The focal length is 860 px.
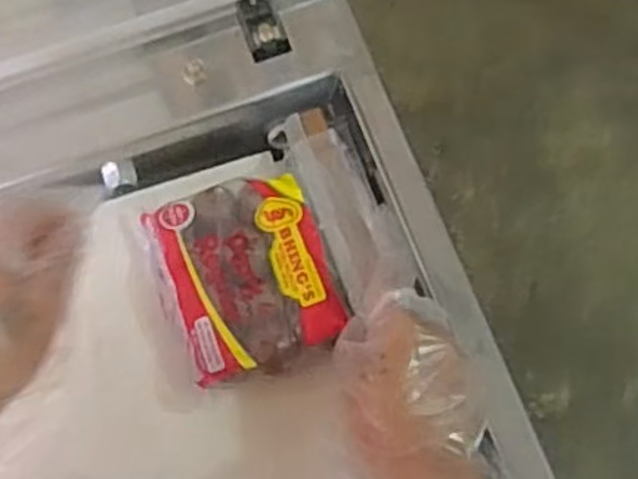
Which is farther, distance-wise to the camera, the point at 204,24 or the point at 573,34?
the point at 573,34

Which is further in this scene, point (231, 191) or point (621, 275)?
point (621, 275)

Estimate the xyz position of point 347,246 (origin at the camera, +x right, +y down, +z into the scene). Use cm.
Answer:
(1.8, 0.4, 54.7)

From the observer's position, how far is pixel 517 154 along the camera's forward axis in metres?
1.35

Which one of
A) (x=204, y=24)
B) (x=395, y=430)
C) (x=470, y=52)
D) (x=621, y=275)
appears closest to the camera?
(x=395, y=430)

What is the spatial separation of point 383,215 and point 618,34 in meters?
1.03

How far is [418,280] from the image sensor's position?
525 millimetres

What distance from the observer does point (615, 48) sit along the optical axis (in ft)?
4.60

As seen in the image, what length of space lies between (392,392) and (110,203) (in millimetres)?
260

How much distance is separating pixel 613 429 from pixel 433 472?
2.974ft

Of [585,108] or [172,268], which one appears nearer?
[172,268]

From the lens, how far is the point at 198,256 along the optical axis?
54.5cm

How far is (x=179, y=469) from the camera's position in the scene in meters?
0.54

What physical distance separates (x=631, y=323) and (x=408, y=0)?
64.6cm

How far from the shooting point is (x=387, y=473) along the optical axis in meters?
0.42

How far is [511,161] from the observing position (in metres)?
1.35

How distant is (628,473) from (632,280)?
0.923ft

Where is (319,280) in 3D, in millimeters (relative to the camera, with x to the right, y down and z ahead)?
(0, 25, 528)

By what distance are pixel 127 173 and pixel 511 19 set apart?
99.1 cm

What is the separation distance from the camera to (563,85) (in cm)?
137.4

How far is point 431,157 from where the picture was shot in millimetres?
1362

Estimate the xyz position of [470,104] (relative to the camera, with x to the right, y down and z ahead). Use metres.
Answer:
(0.243, -0.217, 1.384)

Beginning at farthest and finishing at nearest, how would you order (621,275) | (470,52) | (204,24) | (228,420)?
(470,52)
(621,275)
(204,24)
(228,420)
